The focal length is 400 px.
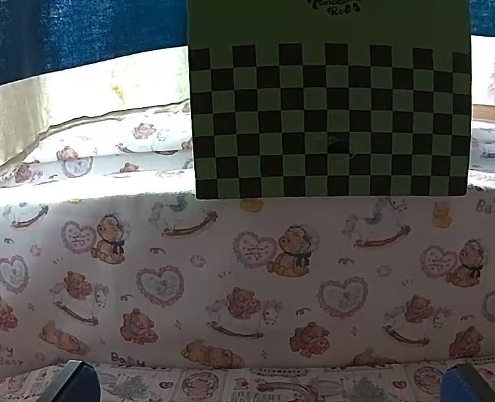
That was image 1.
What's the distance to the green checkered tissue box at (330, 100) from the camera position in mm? 228 mm
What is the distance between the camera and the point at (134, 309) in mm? 294 mm
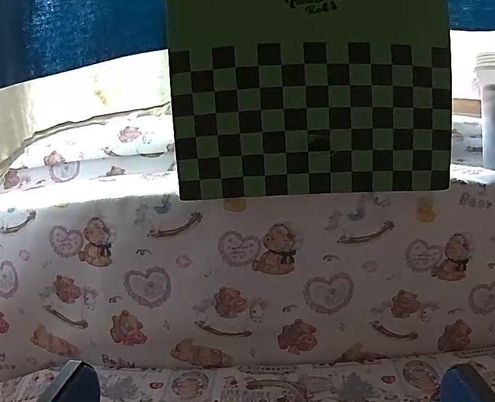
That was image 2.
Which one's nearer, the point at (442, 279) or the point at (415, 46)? the point at (415, 46)
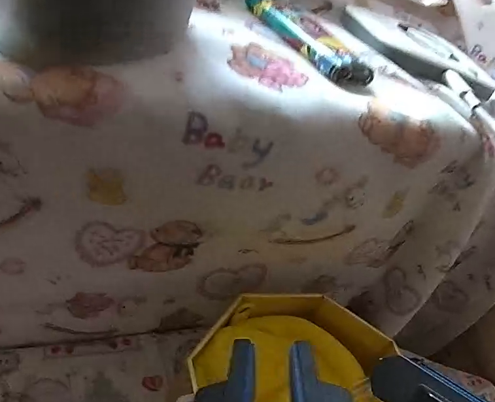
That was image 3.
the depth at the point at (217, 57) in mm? 139 mm
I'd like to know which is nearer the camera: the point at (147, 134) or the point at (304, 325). the point at (147, 134)
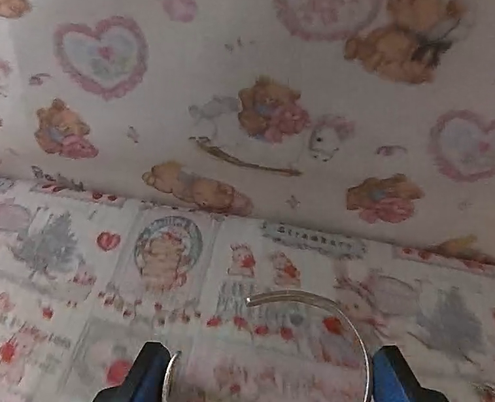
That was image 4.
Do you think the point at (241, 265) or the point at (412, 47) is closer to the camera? the point at (412, 47)
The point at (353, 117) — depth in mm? 128 mm
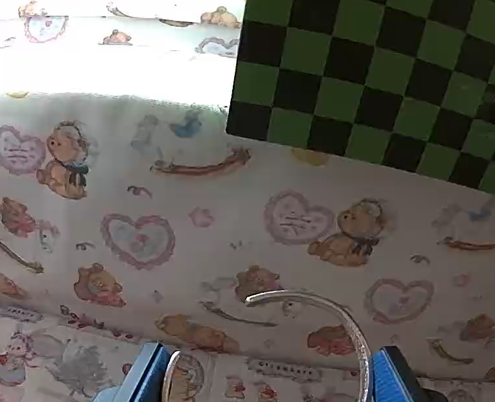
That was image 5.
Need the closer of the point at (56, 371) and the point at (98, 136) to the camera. the point at (98, 136)
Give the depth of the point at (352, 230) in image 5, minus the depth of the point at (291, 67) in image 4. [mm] 54 mm
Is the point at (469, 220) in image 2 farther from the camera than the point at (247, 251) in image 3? yes
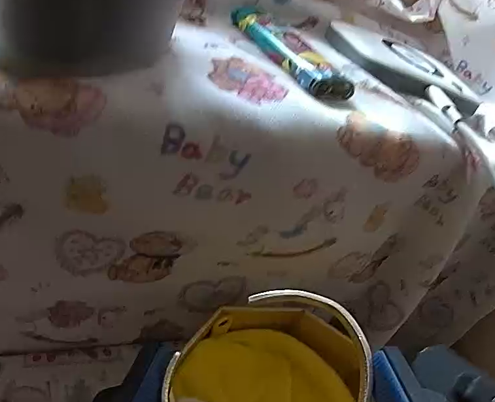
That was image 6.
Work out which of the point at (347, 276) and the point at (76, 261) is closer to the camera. the point at (76, 261)
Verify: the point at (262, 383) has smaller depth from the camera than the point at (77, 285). no
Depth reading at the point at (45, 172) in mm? 115 mm
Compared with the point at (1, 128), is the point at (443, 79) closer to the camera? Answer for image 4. yes
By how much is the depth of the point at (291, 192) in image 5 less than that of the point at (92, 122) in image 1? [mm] 104 mm
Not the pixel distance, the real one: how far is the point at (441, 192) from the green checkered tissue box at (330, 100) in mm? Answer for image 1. 92 mm
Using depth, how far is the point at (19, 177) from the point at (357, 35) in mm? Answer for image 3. 170 mm
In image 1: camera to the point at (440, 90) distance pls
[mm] 221 mm
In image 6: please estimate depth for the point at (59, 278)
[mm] 152 mm
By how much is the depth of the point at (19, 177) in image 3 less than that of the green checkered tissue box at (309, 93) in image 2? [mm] 118 mm
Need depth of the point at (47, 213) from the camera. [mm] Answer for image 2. 283 mm
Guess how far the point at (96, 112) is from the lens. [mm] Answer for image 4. 143 mm
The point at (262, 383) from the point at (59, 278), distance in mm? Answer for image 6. 110 mm
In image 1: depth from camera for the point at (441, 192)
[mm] 238 mm
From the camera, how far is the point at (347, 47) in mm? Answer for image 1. 219 mm
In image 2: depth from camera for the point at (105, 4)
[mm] 249 mm
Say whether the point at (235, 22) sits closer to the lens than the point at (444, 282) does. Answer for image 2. yes
